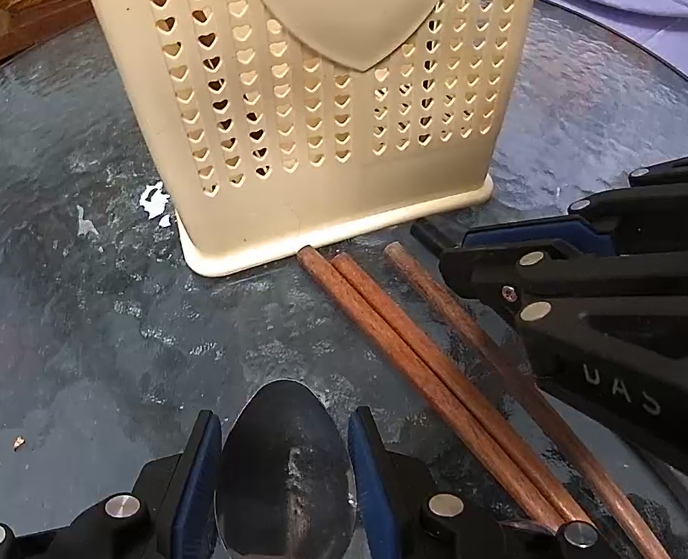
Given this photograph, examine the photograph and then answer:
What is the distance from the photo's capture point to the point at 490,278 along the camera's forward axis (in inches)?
4.49

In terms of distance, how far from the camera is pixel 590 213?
0.124 metres

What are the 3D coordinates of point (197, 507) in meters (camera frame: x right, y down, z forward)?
(-0.029, 0.046, 0.081)

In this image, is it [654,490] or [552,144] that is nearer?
[654,490]

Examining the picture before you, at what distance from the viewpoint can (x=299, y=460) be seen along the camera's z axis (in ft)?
0.354

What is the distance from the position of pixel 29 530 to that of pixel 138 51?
0.146m

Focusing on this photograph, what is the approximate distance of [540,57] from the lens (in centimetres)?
30.6

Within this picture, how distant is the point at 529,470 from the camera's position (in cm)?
11.6

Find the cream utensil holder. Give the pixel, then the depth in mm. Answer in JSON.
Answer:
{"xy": [325, 48], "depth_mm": 113}

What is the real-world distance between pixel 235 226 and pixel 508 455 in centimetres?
11.6

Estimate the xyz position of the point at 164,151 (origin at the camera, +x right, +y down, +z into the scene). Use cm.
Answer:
(-5.1, -3.8, 12.2)

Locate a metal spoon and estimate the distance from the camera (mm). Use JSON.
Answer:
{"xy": [286, 473], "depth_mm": 105}

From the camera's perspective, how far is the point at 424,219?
182 mm

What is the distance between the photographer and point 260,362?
0.146 meters

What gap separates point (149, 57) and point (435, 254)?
12.0cm

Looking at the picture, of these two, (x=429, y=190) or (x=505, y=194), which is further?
(x=505, y=194)

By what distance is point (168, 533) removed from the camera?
0.220 ft

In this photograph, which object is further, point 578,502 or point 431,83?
point 431,83

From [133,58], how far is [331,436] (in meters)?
0.111
